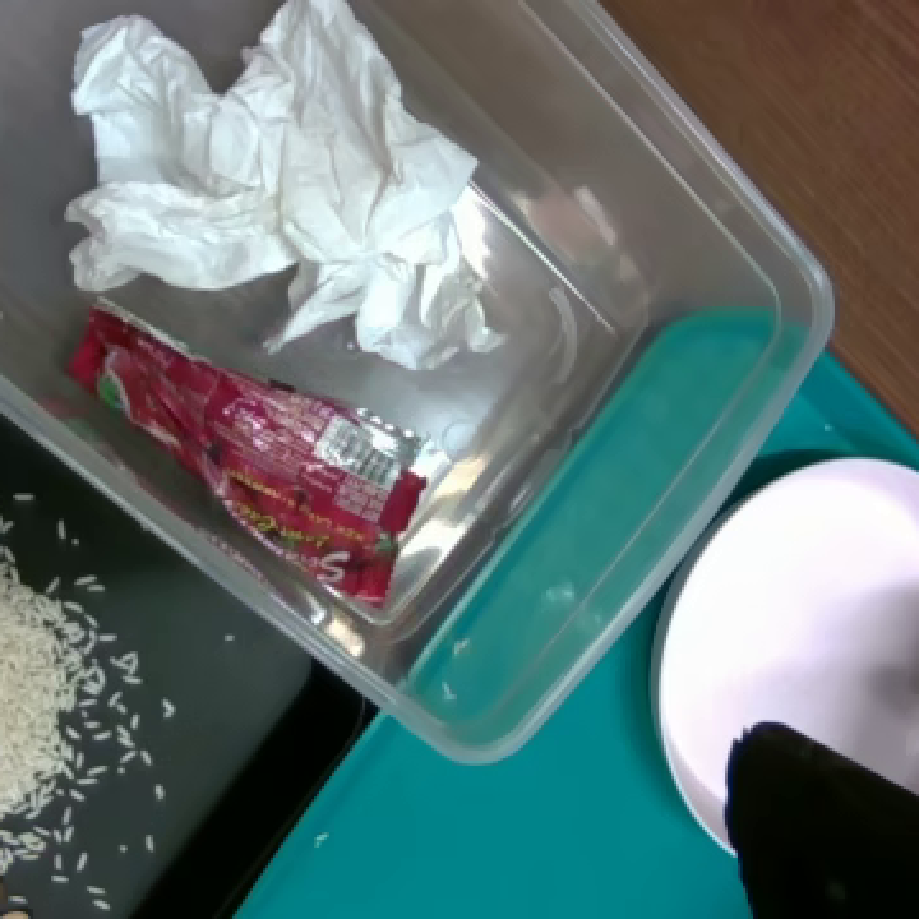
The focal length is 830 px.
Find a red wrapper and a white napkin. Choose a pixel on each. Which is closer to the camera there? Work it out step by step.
Red wrapper: pixel (297, 460), depth: about 30.4 cm
White napkin: pixel (269, 177), depth: about 26.2 cm
Comparison: 26.2 < 30.4
Answer: white napkin
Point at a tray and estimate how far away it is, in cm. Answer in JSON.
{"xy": [552, 833], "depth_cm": 35.5}
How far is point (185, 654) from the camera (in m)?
0.315
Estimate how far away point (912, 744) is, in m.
0.392
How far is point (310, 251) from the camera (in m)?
0.266
